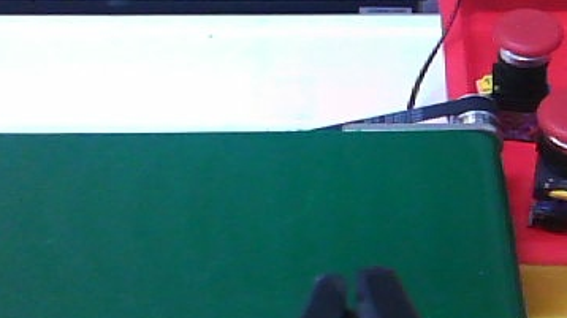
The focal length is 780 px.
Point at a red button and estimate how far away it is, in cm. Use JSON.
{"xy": [526, 32], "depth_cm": 42.3}
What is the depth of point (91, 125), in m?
0.494
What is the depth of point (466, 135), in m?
0.380
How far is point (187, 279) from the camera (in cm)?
32.8
